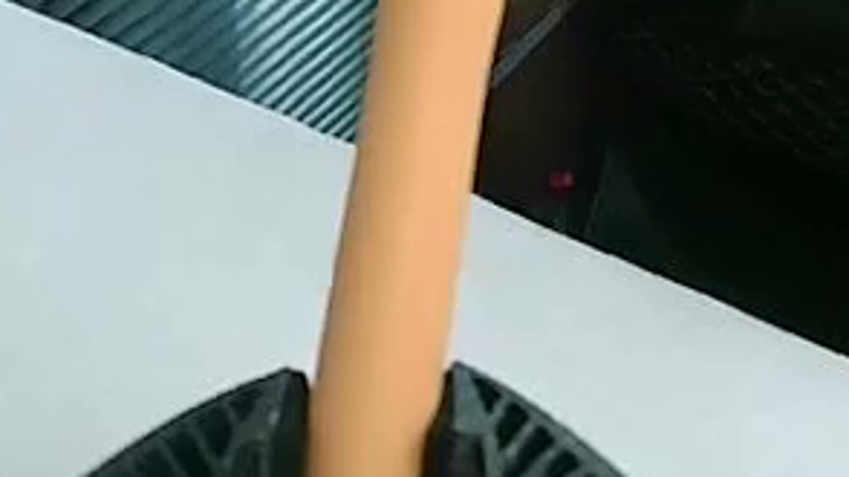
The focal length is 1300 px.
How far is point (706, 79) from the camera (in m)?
0.79
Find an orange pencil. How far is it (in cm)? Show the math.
Position in the image: (382, 365)
Opposite edges: (323, 332), (446, 353)
Size in pixels = √((446 - 323)² + (353 - 332)²) = 125 px
True size ≈ 1.3 cm
Distance = focal length · true size / size in pixels = 1300 · 1.3 / 125 = 13.5 cm
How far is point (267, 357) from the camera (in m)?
0.51
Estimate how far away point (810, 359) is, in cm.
52.0
